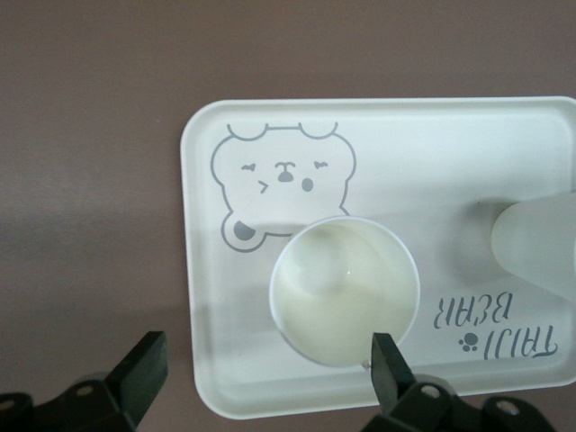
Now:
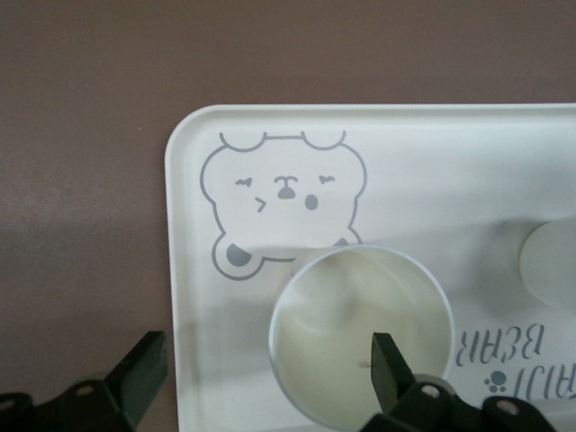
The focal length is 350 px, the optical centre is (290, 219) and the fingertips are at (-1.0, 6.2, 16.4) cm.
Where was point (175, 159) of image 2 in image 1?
[189, 148]
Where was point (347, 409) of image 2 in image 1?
[337, 354]
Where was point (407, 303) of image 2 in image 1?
[387, 274]
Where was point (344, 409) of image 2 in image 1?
[334, 354]
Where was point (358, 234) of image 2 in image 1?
[348, 212]
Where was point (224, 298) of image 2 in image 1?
[232, 268]
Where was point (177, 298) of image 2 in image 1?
[192, 267]
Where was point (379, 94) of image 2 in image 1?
[368, 89]
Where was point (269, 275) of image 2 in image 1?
[271, 248]
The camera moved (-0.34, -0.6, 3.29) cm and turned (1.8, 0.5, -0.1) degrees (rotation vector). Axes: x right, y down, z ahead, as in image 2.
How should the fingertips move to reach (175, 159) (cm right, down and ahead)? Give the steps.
Match in image 1: (189, 148)
Lens distortion: small
Without the rotation = (189, 148) rotated by (-1.8, -0.5, 0.1) degrees = (186, 159)
Parallax in x = 186 - 175 = 11 px
Pixels from centre = 186 - 290 = -104 px
Depth = (focal length * move right - pixels from centre * move ahead) / parallax = (350 * (-0.34) - (-104) * 3.29) / 11 = (-119 - (-342.16)) / 11 = 223.16 / 11 = 20.3 cm
Right of the camera = (x - centre x) * depth / focal length = (175 - 290) * 20.3 / 350 = -6.7 cm
Down from the camera = (y - centre y) * depth / focal length = (159 - 219) * 20.3 / 350 = -3.5 cm
Offset = (right, down, depth) - fingertips = (-6.7, -3.5, 20.3) - (-1.0, 6.2, 16.4) = (-5.7, -9.7, 3.9) cm
Between the fingers? no
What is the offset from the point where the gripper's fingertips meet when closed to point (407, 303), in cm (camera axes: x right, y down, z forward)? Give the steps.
Match in image 1: (387, 274)
Lens distortion: small
Without the rotation = (387, 274) rotated by (-1.8, -0.5, 0.1) degrees = (384, 285)
Parallax in x = 384 - 407 = -23 px
Pixels from centre = 384 - 290 = 94 px
Depth = (focal length * move right - pixels from centre * move ahead) / parallax = (350 * (-0.34) - 94 * 3.29) / (-23) = (-119 - 309.26) / (-23) = -428.26 / (-23) = 18.6 cm
Right of the camera = (x - centre x) * depth / focal length = (407 - 290) * 18.6 / 350 = 6.2 cm
Down from the camera = (y - centre y) * depth / focal length = (303 - 219) * 18.6 / 350 = 4.5 cm
Offset = (right, down, depth) - fingertips = (6.2, 4.5, 18.6) - (-1.0, 6.2, 16.4) = (7.2, -1.7, 2.2) cm
Between the fingers? no
